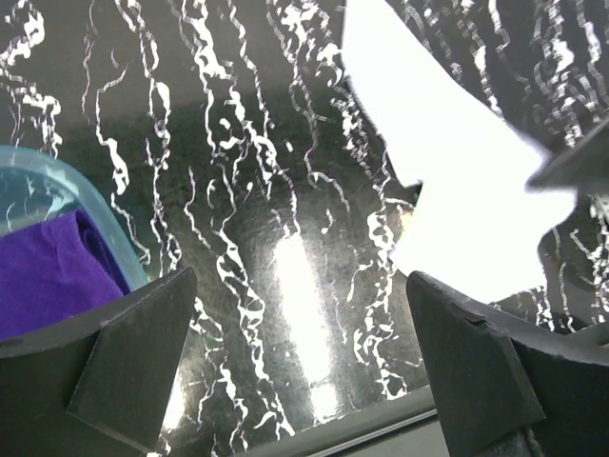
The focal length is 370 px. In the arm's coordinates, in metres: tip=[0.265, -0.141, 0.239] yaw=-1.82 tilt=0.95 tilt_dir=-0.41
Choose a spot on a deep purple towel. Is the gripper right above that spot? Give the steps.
Deep purple towel: at (60, 271)
Where the gripper would land: (250, 265)
Offset right in the image ≈ -0.166 m
Offset up in the image ≈ -0.007 m
Image right, in the arm's axes = (cos(yaw), sin(yaw)) = (cos(-1.82), sin(-1.82)) = (-0.247, -0.969)
Image up, in the arm's axes = (-sin(yaw), cos(yaw)) = (0.969, -0.247)
Move = offset right × image right + offset up × image up = -0.166 × (-0.247, -0.969) + (-0.007) × (0.969, -0.247) = (0.034, 0.163) m
New position = tip + move = (0.265, -0.141) + (0.034, 0.163) = (0.299, 0.022) m
Distance to move = √(0.034² + 0.163²) = 0.167 m
Lined up (within 0.02 m)? 0.167 ≥ 0.02, so no
